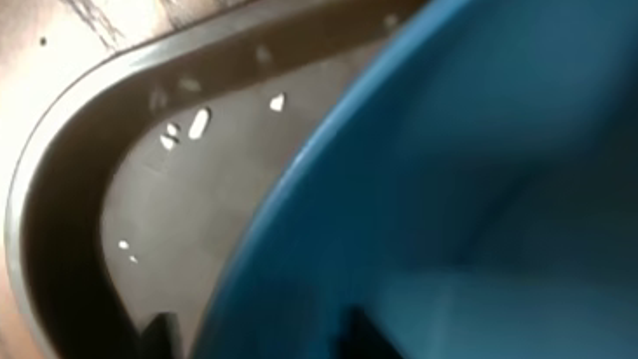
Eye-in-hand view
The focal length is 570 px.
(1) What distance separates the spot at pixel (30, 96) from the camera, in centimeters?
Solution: 10.9 cm
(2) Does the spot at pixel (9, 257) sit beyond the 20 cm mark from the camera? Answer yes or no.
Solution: No
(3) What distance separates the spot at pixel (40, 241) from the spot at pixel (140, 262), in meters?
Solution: 0.022 m
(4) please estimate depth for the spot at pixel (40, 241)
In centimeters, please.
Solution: 11.4 cm
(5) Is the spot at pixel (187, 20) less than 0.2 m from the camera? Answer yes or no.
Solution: Yes
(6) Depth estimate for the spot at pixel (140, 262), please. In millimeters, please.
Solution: 123 mm
